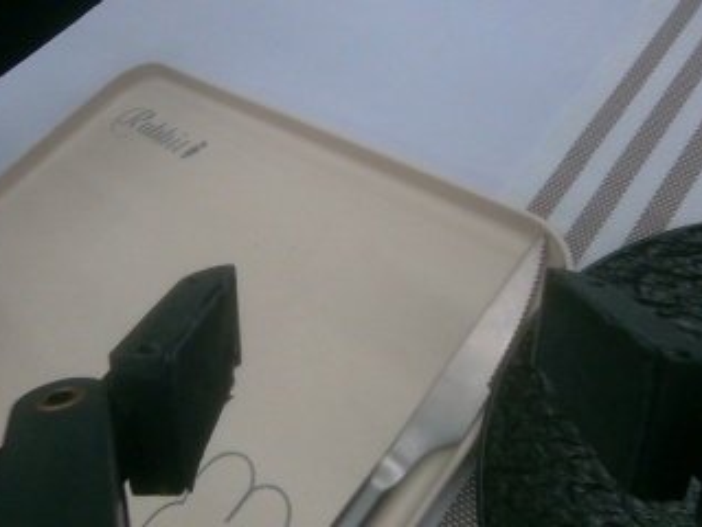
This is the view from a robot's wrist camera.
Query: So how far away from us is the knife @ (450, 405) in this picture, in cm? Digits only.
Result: 18.9
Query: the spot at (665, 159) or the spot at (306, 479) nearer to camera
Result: spot at (306, 479)
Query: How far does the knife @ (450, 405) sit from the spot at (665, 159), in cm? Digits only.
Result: 16.1
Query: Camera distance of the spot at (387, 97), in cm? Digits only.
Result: 30.7
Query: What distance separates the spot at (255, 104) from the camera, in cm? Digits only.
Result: 32.0
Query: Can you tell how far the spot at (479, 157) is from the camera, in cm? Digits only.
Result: 26.3
